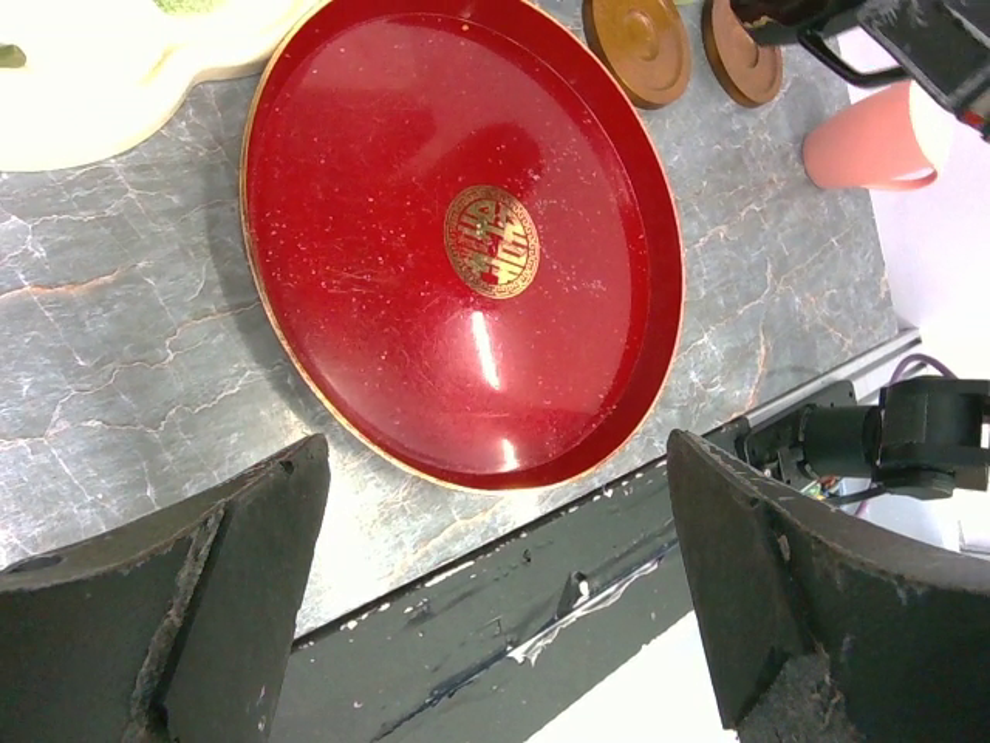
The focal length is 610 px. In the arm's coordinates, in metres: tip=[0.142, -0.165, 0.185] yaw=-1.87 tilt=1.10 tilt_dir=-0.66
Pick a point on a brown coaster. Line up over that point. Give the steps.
Brown coaster: pixel (638, 37)
Going straight down, the gripper lands at: (289, 452)
Gap right in the image ≈ 0.247 m
Gap up in the image ≈ 0.314 m
Image right, in the arm's axes = (cos(yaw), sin(yaw)) = (cos(-1.87), sin(-1.87)) = (-0.295, -0.956)
Image up, in the arm's axes = (-sin(yaw), cos(yaw)) = (0.956, -0.295)
Move = gap right × image right + gap up × image up = 0.247 × (-0.295, -0.956) + 0.314 × (0.956, -0.295) = (0.227, -0.329) m
Target = tip + move = (0.142, -0.165) + (0.227, -0.329) = (0.369, -0.494) m
Distance to move = √(0.227² + (-0.329)²) = 0.400 m
Lined up before moving (within 0.02 m)? 0.400 ≥ 0.02, so no
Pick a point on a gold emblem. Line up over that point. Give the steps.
Gold emblem: pixel (489, 231)
Going straight down, the gripper lands at: (289, 452)
Gap right in the image ≈ 0.114 m
Gap up in the image ≈ 0.133 m
Image right, in the arm's axes = (cos(yaw), sin(yaw)) = (cos(-1.87), sin(-1.87)) = (-0.295, -0.956)
Image up, in the arm's axes = (-sin(yaw), cos(yaw)) = (0.956, -0.295)
Move = gap right × image right + gap up × image up = 0.114 × (-0.295, -0.956) + 0.133 × (0.956, -0.295) = (0.094, -0.148) m
Target = tip + move = (0.142, -0.165) + (0.094, -0.148) = (0.236, -0.313) m
Distance to move = √(0.094² + (-0.148)²) = 0.175 m
Lined up before moving (within 0.02 m)? 0.175 ≥ 0.02, so no
